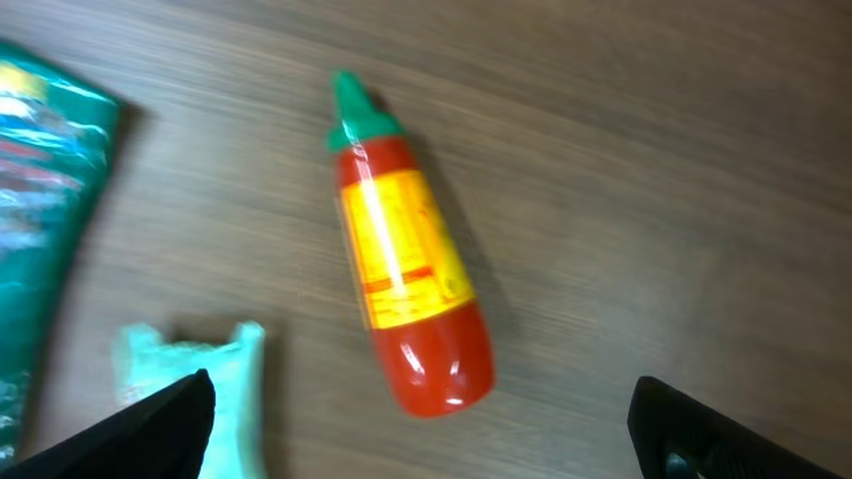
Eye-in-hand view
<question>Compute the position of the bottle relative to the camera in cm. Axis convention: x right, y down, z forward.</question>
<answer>(0.1, 4.2, 21.9)</answer>
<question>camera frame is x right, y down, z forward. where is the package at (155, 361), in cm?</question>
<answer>(-14.9, 6.9, 23.9)</answer>
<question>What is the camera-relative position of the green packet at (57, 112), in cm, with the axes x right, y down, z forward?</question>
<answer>(-19.9, -6.9, 23.3)</answer>
